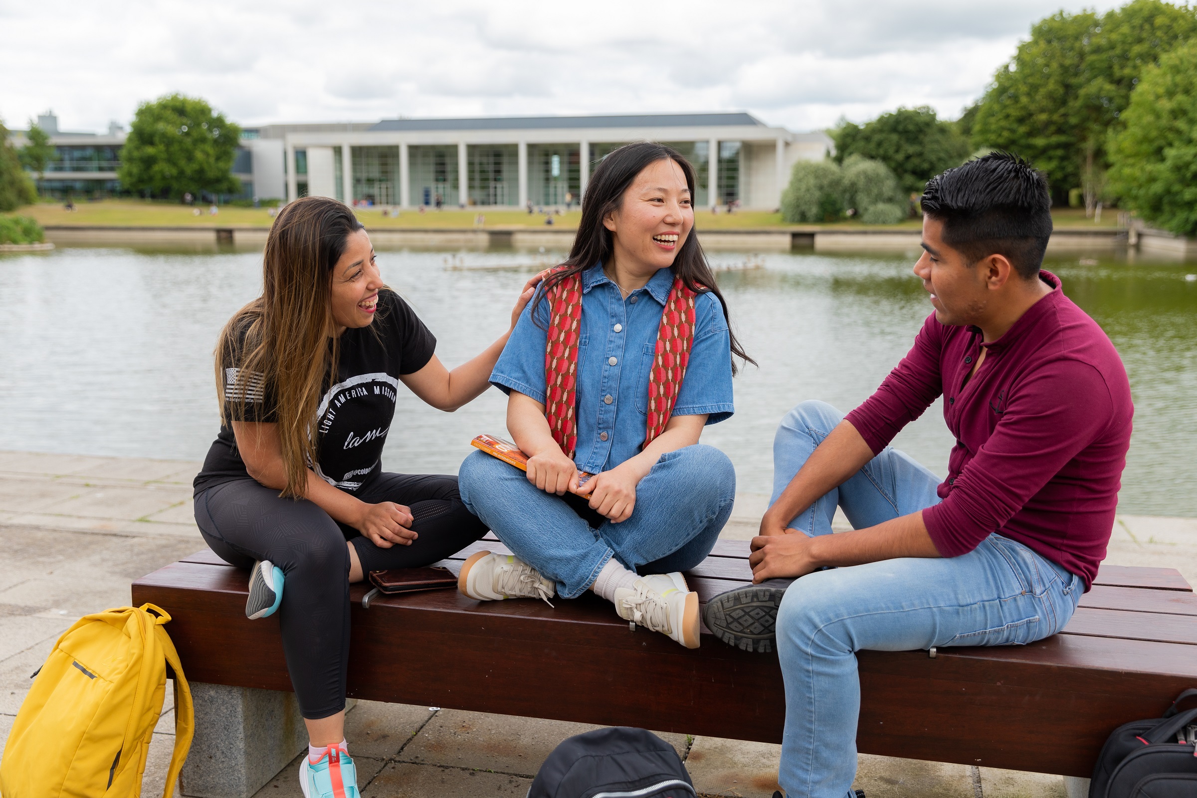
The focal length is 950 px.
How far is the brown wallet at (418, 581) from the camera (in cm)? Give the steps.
Opposite edges: (371, 583), (455, 576)
True size ≈ 22.0 cm
Size in pixels = sqrt((455 - 371)^2 + (583 - 576)^2) = 84 px
Depth = focal length * true size / size in pixels = 950 * 22.0 / 84 = 248.8 cm
